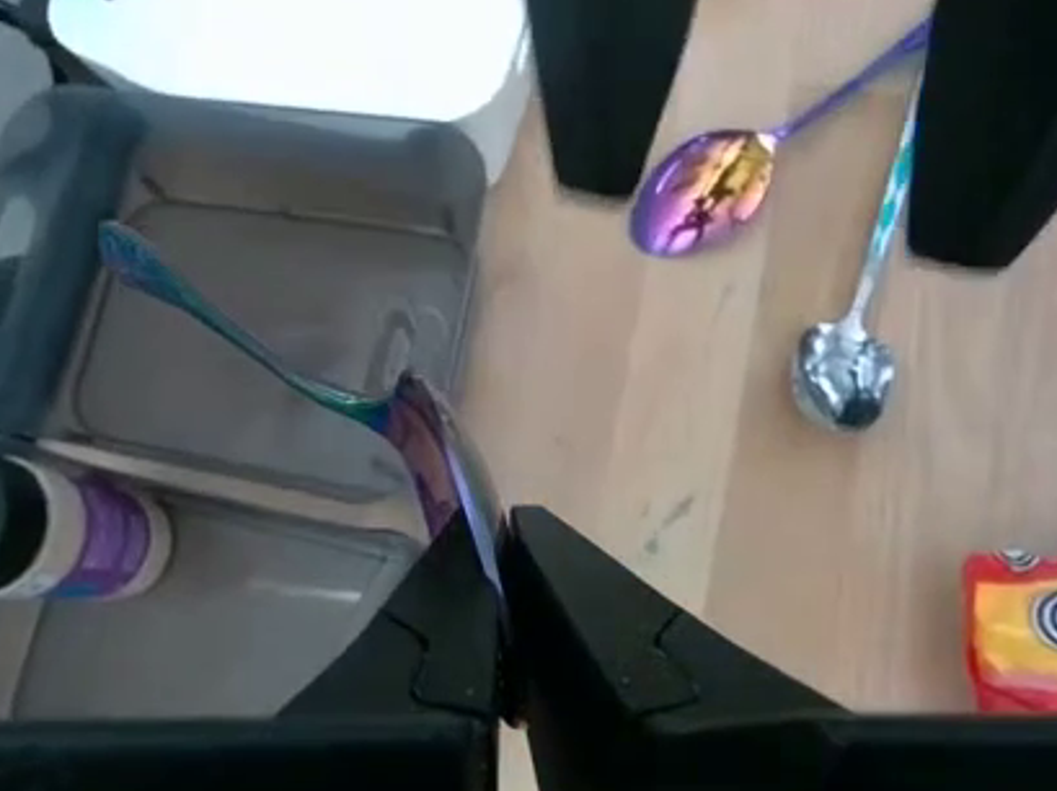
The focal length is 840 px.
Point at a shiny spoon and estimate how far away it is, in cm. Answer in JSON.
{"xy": [709, 182], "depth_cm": 34.8}
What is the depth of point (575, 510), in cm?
33.8
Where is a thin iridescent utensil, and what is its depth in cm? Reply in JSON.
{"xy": [412, 417], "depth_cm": 11.7}
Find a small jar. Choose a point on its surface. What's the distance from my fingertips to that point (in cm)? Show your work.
Where the fingertips would meet: at (492, 534), depth ≈ 11.0 cm
Small jar: at (9, 531), depth ≈ 25.7 cm
Ahead = object depth − fingertip depth = 25.7 − 11.0 = 14.7 cm
Right of the fingertips ≈ -13.5 cm
Down from the fingertips ≈ 2.5 cm
Total distance = √(ahead² + right² + down²) = √(14.7² + (-13.5)² + 2.5²) = 20.1 cm
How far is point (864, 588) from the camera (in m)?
0.313
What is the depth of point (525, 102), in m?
0.378
